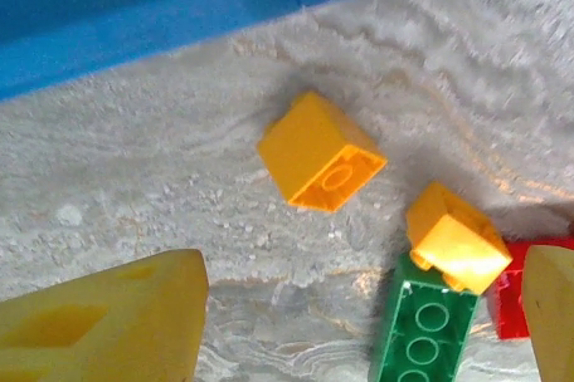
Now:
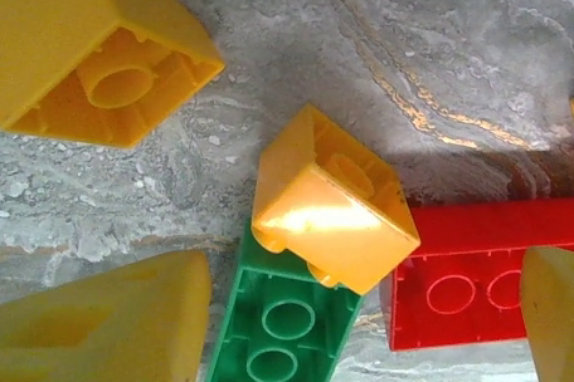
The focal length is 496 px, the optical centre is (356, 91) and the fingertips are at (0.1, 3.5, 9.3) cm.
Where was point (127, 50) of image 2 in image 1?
[343, 158]
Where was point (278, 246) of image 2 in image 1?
[427, 265]
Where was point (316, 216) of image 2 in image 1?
[448, 244]
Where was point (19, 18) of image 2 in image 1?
[289, 145]
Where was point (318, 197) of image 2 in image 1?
[449, 232]
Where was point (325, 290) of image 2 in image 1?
[454, 295]
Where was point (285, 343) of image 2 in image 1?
[430, 334]
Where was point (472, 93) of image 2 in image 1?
[536, 167]
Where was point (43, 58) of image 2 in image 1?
[308, 165]
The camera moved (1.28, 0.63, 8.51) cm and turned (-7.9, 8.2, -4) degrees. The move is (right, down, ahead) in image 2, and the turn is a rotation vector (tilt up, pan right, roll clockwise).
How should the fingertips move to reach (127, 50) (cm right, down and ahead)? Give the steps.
In image 1: (343, 158)
Lens distortion: small
Without the rotation = (343, 158) rotated by (7.9, -8.2, 4) degrees = (269, 86)
Shift in x = 269 - 127 = 142 px
Pixels from centre = 269 - 356 = -87 px
Depth = (focal length * move right - pixels from centre * move ahead) / shift = (496 * 1.28 - (-87) * 8.51) / 142 = (634.88 - (-740.37)) / 142 = 1375.25 / 142 = 9.7 cm
Right of the camera = (x - centre x) * depth / focal length = (127 - 356) * 9.7 / 496 = -4.5 cm
Down from the camera = (y - centre y) * depth / focal length = (50 - 91) * 9.7 / 496 = -0.8 cm
From the fingertips = (right, down, depth) - fingertips = (-4.5, -0.8, 9.7) - (0.1, 3.5, 9.3) = (-4.6, -4.3, 0.4) cm
If I closed now, would that point be between the fingertips? no
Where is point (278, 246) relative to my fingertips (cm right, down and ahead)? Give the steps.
In image 1: (427, 265)
Lens distortion: small
Without the rotation = (427, 265) rotated by (7.9, -8.2, 4) degrees = (345, 192)
Shift in x = 345 - 278 = 67 px
Pixels from centre = 345 - 356 = -11 px
Depth = (focal length * move right - pixels from centre * move ahead) / shift = (496 * 1.28 - (-11) * 8.51) / 67 = (634.88 - (-93.61)) / 67 = 728.49 / 67 = 10.9 cm
Right of the camera = (x - centre x) * depth / focal length = (278 - 356) * 10.9 / 496 = -1.7 cm
Down from the camera = (y - centre y) * depth / focal length = (246 - 91) * 10.9 / 496 = 3.4 cm
From the fingertips = (right, down, depth) - fingertips = (-1.7, 3.4, 10.9) - (0.1, 3.5, 9.3) = (-1.8, -0.1, 1.6) cm
If I closed now, would that point be between the fingertips? maybe
